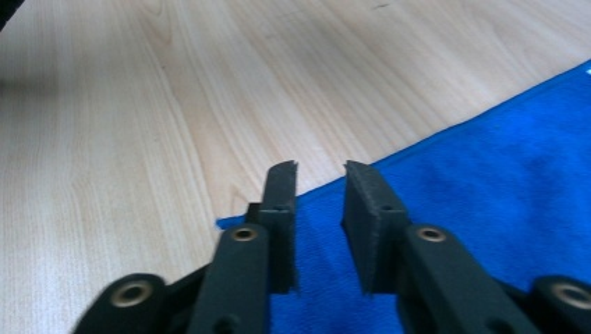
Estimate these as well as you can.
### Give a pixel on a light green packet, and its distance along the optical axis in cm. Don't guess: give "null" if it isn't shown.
null

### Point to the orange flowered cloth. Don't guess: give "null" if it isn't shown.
null

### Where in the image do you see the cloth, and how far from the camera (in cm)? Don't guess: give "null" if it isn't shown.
[488, 160], 17 centimetres

